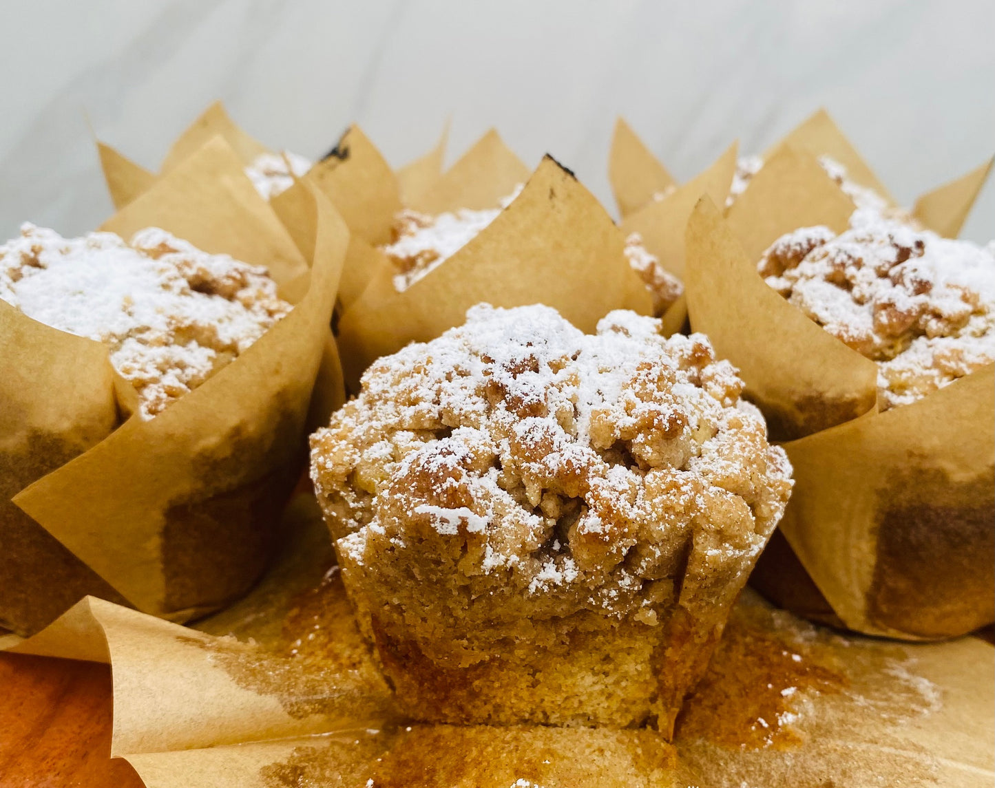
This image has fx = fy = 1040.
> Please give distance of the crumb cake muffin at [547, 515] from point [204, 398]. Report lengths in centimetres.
Around 6.8cm.
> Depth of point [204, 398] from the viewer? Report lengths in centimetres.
Around 19.1cm.
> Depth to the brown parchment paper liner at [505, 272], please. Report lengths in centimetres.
Around 22.0cm.
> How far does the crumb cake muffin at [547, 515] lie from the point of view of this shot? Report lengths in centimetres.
Around 17.3cm.
